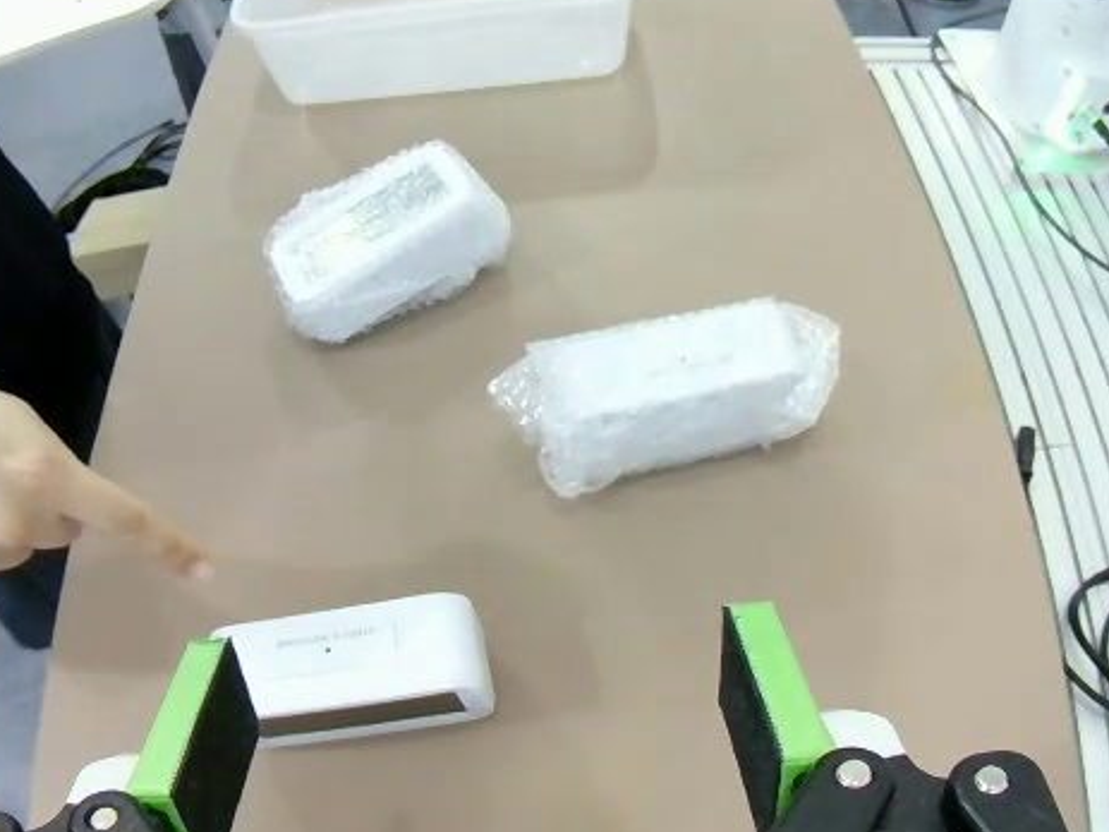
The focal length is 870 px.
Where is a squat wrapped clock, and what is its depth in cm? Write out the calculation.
Pixel: (386, 238)
Edges: (275, 289), (495, 194)
Span in pixels = √((495 - 275)² + (289 - 194)²) = 240 px
Physical span ≈ 15.2 cm
Depth = focal length × physical span / span in pixels = 870 × 15.2 / 240 = 55.1 cm
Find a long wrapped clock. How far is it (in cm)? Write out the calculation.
Pixel: (667, 387)
Edges: (521, 429), (838, 344)
Span in pixels = √((838 - 521)² + (429 - 344)²) = 328 px
Physical span ≈ 17.1 cm
Depth = focal length × physical span / span in pixels = 870 × 17.1 / 328 = 45.4 cm
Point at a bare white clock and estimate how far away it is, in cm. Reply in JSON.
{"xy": [353, 665], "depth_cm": 38.6}
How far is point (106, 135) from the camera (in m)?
2.243
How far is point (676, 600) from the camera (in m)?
0.453
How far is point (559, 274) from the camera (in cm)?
57.9
